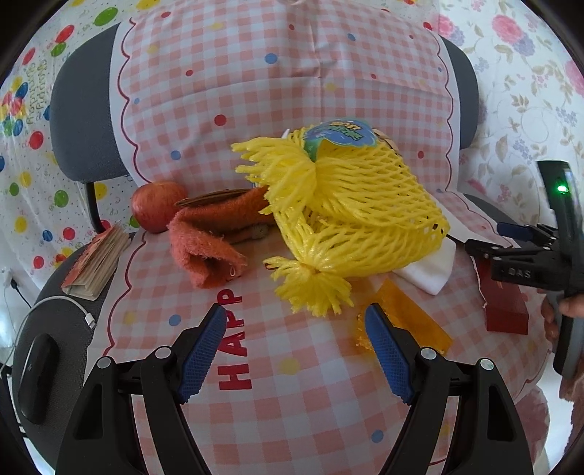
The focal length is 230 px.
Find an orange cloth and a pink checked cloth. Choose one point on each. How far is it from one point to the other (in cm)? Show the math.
Orange cloth: pixel (191, 226), depth ≈ 16.2 cm
Pink checked cloth: pixel (205, 76), depth ≈ 19.5 cm
Offset in the image plane ≈ 19.0 cm
Depth offset = 19.5 - 16.2 = 3.3 cm
Total distance = sqrt(offset in the image plane^2 + depth offset^2) = sqrt(19.0^2 + 3.3^2) = 19.3 cm
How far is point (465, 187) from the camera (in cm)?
54.8
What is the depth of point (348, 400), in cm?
11.0
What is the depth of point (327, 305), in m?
0.14
